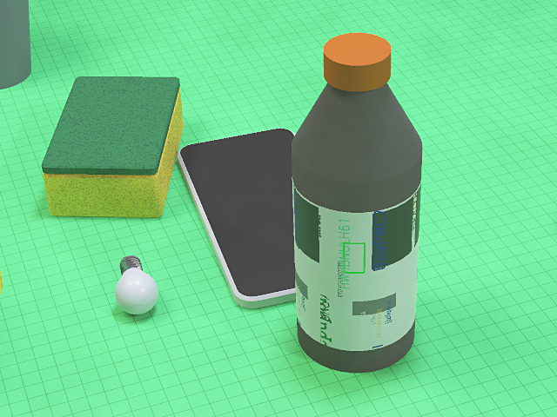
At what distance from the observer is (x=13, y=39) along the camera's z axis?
0.843 m

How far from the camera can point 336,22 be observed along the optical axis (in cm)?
92.6

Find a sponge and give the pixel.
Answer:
(114,148)

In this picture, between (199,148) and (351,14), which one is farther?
(351,14)

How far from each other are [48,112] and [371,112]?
0.345m

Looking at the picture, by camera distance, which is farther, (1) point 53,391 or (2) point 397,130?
(1) point 53,391

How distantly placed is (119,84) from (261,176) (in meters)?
0.114

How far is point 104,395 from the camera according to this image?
61.6 cm

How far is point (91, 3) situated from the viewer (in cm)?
96.4

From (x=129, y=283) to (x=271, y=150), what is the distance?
0.161 metres

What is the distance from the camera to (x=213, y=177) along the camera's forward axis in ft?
2.467

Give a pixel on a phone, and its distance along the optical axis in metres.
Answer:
(247, 211), 0.723 metres

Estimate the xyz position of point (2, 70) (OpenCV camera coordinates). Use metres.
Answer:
(-0.189, -0.094, 0.852)

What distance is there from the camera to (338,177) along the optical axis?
556 mm

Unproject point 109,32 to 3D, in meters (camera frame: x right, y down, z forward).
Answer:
(-0.125, -0.131, 0.924)

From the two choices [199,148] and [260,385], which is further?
[199,148]

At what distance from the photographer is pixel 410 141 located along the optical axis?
565 mm

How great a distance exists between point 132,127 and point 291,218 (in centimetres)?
11.3

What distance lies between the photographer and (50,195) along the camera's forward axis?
2.386 feet
